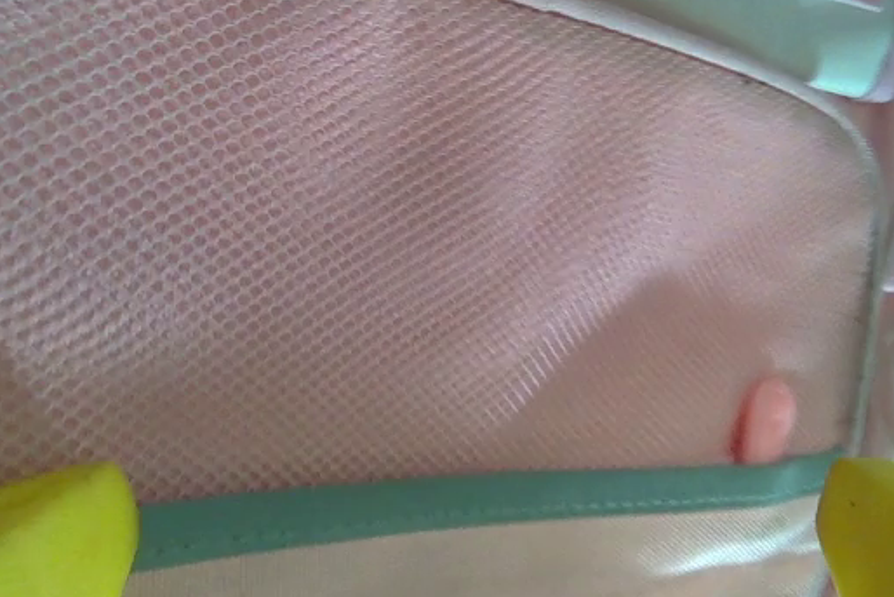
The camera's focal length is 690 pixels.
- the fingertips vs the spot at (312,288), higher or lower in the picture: Lower.
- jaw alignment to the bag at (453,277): Left: 0.4cm, then up: 1.5cm.
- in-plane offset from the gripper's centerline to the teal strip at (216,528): Left: 3.9cm, then down: 1.1cm.
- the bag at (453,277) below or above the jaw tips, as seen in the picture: Above.
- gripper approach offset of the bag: 3.5cm.
